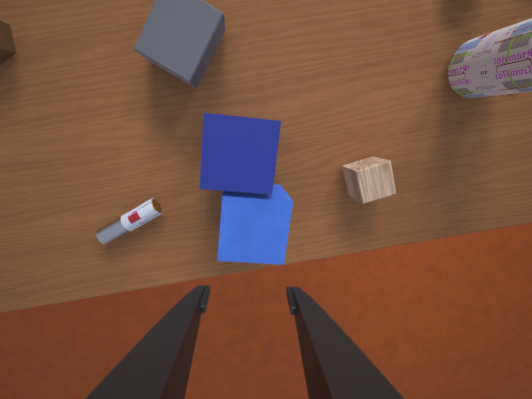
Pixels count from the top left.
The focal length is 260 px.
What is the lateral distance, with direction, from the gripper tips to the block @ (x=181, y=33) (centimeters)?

Left: 5.2 cm.

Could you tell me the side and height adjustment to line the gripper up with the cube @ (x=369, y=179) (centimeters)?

Right: 11.0 cm, up: 3.0 cm.

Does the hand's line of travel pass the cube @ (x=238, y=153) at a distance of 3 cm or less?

No.

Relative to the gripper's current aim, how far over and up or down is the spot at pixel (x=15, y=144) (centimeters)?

Left: 22.1 cm, up: 6.1 cm.

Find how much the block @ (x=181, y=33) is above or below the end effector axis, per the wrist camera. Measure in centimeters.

Up: 14.7 cm.

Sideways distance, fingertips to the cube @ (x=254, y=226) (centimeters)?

Right: 0.5 cm.

